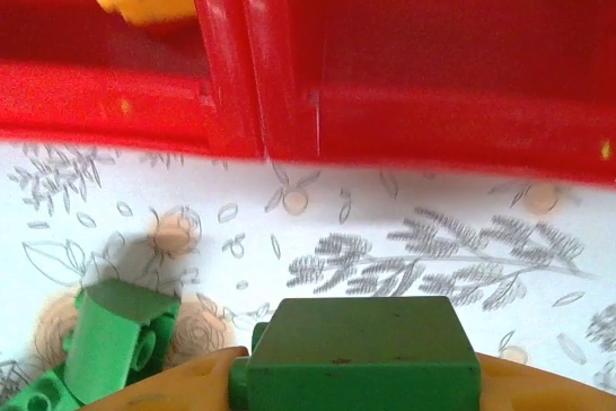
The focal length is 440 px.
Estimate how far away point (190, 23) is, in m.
0.155
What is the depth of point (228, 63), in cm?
10.4
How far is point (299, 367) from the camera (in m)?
0.072
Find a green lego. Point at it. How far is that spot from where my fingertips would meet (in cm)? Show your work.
Where the fingertips would meet: at (351, 373), depth ≈ 9.3 cm
Green lego: at (341, 374), depth ≈ 7.1 cm
Ahead = object depth − fingertip depth = 7.1 − 9.3 = -2.2 cm
Right of the fingertips ≈ -0.2 cm
Down from the fingertips ≈ -0.8 cm
Total distance = √(ahead² + right² + down²) = √((-2.2)² + (-0.2)² + (-0.8)²) = 2.3 cm
